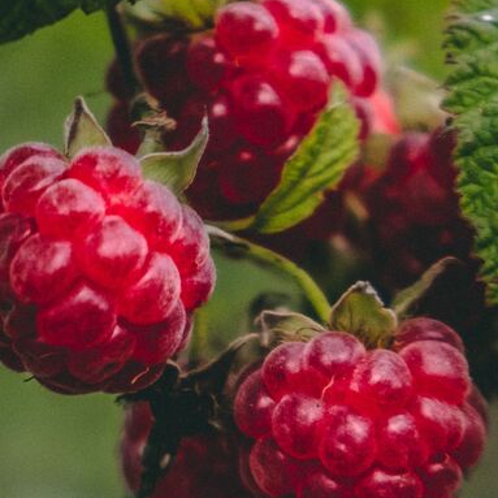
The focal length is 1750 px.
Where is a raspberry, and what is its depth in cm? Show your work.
Pixel: (255, 92)
Edges: (125, 147), (367, 35)
Apparent span = sqrt((367 - 125)^2 + (147 - 35)^2) = 267 px
Physical span ≈ 1.8 cm
Distance = focal length * physical span / apparent span = 1750 * 1.8 / 267 = 11.8 cm
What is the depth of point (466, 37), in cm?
11.8
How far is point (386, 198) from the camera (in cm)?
12.2
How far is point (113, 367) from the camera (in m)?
0.107
